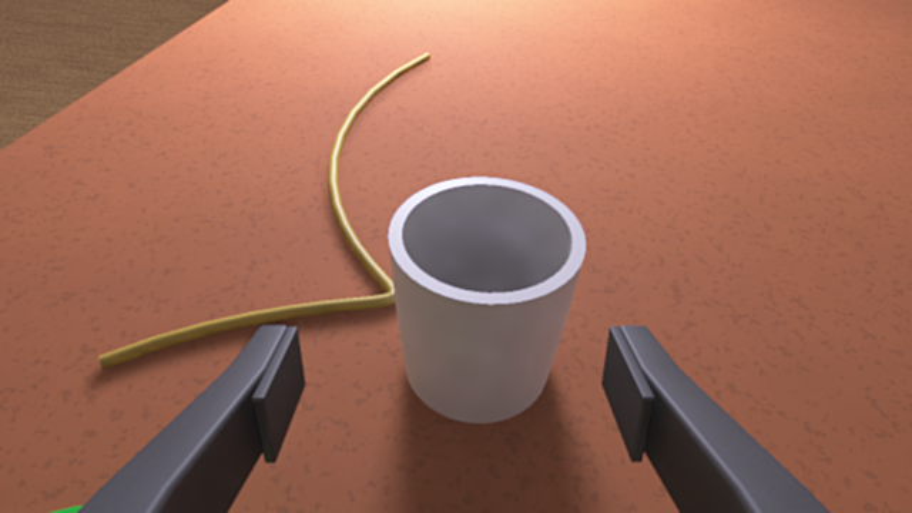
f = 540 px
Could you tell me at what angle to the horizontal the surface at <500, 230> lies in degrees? 88°.
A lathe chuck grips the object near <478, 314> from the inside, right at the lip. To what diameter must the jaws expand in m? 0.057 m.
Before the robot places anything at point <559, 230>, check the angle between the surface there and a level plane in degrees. 89°.
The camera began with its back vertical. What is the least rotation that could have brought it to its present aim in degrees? 42°.
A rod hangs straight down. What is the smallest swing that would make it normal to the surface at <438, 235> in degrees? 88°.
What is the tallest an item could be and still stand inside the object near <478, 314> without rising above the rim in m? 0.067 m.
